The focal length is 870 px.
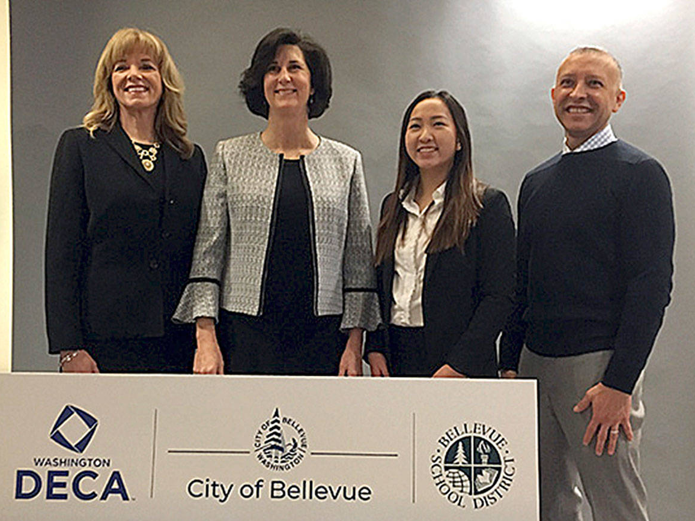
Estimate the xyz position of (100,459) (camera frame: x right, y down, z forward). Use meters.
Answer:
(-0.63, 0.51, 2.21)

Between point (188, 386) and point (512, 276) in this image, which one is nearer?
point (188, 386)

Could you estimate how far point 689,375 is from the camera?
3.04m

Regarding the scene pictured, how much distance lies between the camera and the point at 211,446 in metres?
2.23

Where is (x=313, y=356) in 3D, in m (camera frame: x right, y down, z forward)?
(-0.11, 0.30, 2.71)

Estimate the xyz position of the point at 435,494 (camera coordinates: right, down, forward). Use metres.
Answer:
(0.22, 0.60, 2.22)

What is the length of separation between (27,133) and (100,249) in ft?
2.38

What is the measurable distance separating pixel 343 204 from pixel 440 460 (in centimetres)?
89

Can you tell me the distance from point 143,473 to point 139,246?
75cm

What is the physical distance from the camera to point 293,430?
2.24 metres

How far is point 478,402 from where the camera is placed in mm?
2252

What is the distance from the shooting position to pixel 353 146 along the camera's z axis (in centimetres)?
305

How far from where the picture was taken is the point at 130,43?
2.80 m

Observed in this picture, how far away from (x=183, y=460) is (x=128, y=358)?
57cm

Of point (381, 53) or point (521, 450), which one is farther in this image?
point (381, 53)

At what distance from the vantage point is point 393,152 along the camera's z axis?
120 inches

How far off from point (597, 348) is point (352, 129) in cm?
111

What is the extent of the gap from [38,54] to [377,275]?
1.47 metres

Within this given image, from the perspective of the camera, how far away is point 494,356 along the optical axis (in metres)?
2.68

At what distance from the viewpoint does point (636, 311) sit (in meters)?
2.60

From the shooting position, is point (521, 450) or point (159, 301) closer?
point (521, 450)
